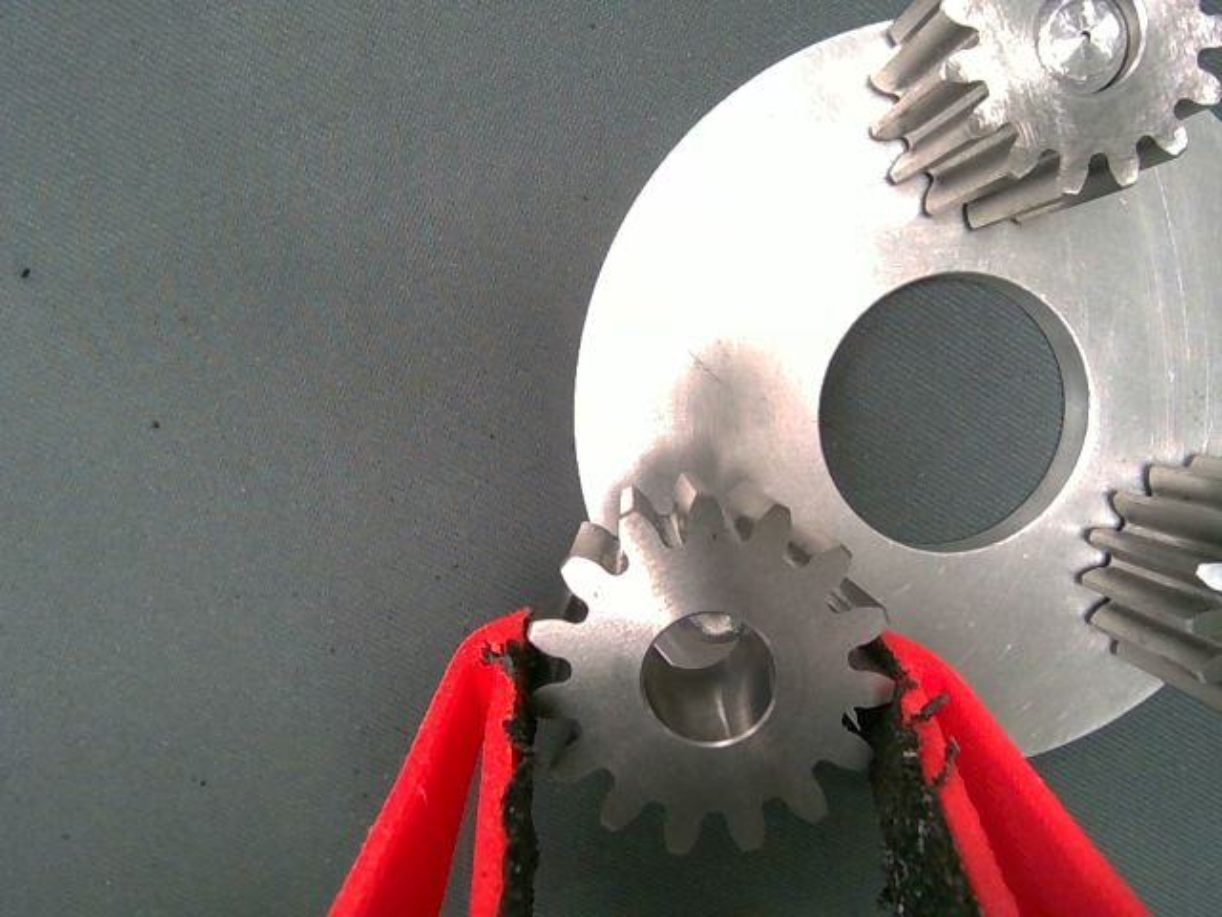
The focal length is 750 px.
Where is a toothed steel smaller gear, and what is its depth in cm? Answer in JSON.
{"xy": [711, 688], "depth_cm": 9.1}
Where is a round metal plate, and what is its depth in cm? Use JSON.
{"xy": [770, 230], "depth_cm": 13.1}
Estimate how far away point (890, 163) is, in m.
0.13
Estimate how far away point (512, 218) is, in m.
0.14
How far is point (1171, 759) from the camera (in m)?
0.16
